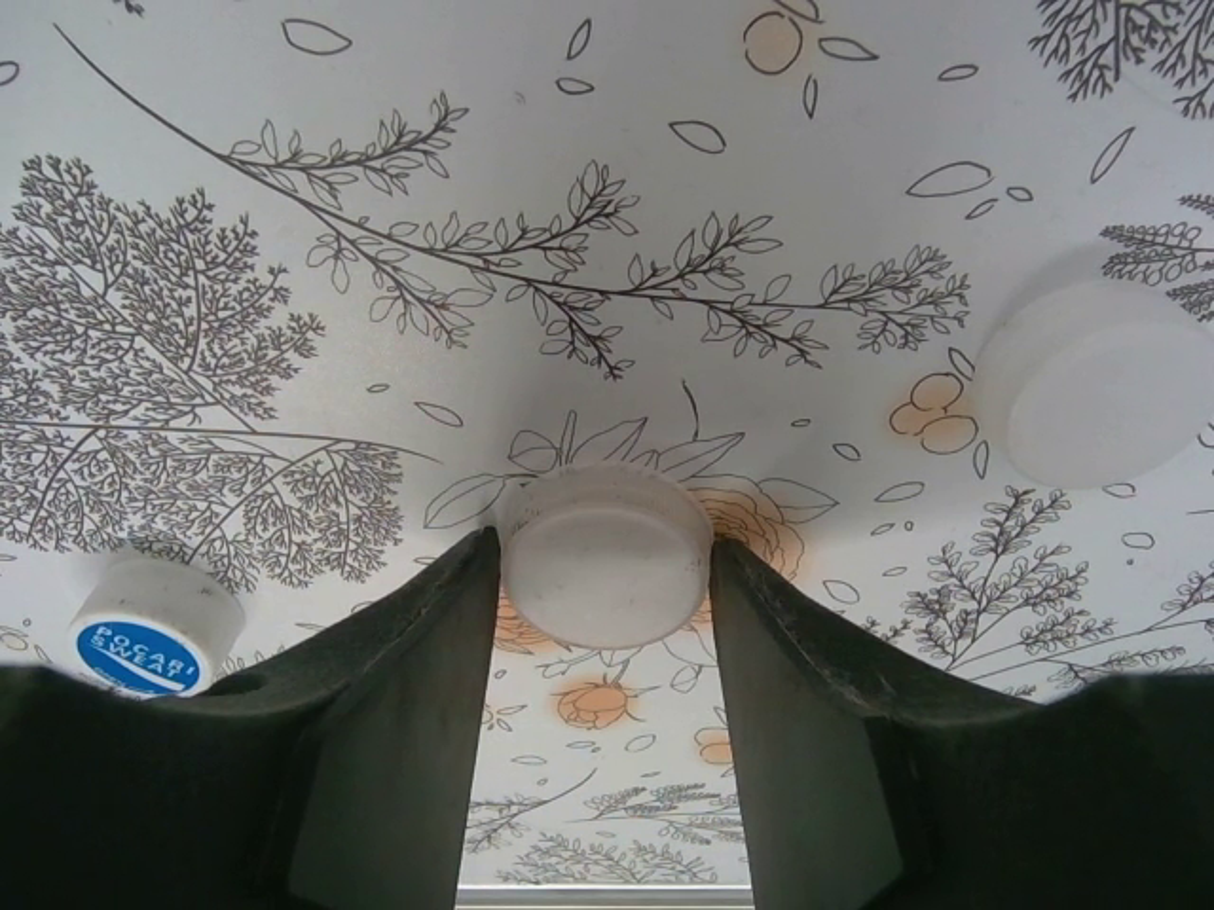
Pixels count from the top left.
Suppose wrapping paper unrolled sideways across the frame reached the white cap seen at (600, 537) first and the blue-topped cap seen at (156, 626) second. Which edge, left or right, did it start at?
right
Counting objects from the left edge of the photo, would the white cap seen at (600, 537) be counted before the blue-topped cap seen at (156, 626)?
no
